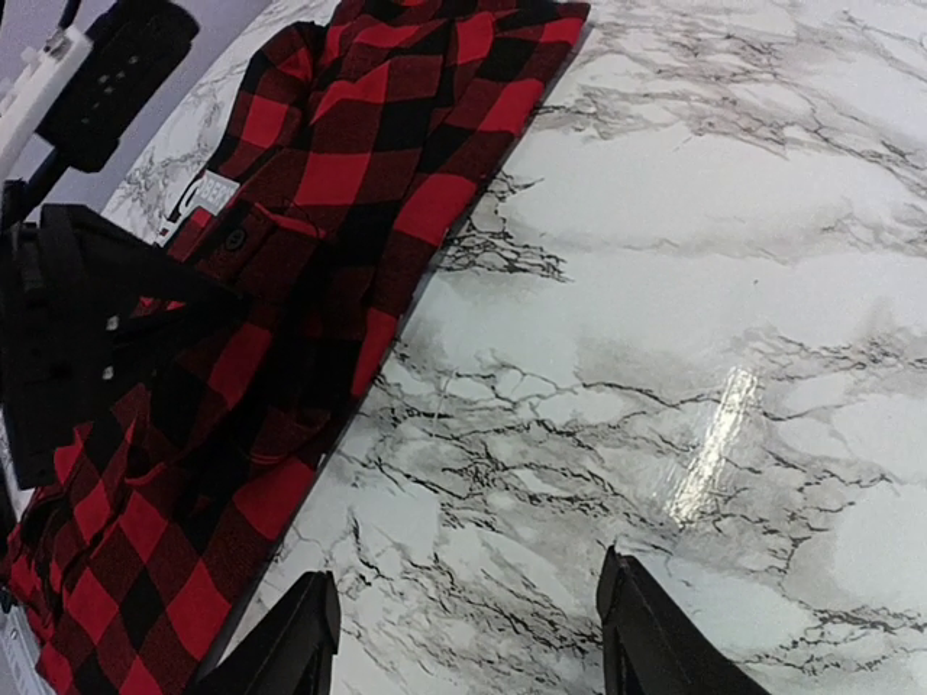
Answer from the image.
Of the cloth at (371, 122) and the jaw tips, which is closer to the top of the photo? The cloth at (371, 122) is closer to the top edge than the jaw tips.
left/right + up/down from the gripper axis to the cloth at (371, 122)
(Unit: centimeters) It's 4.7 centimeters left and 8.6 centimeters up in the gripper's frame.
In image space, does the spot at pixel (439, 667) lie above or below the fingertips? The spot at pixel (439, 667) appears below the fingertips in the 2D image.
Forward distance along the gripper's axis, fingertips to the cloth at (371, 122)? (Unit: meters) Approx. 0.239 meters.
